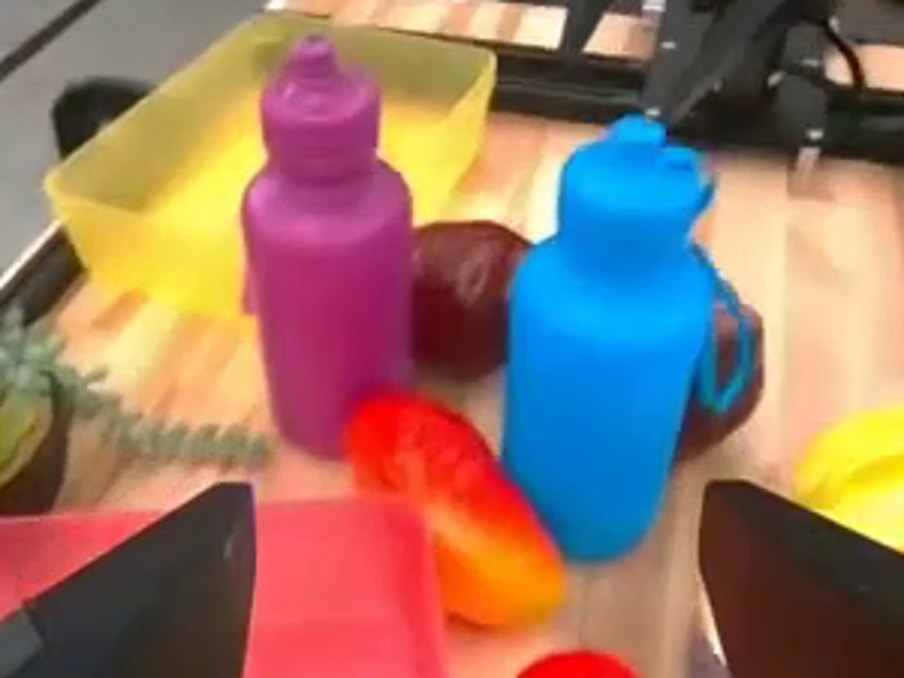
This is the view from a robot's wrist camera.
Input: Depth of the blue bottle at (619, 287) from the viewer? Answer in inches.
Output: 13.5 in
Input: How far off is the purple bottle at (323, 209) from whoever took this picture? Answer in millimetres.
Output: 388 mm
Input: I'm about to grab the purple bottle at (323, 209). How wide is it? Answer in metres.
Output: 0.066 m
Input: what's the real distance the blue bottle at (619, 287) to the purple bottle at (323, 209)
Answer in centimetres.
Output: 12.1 cm
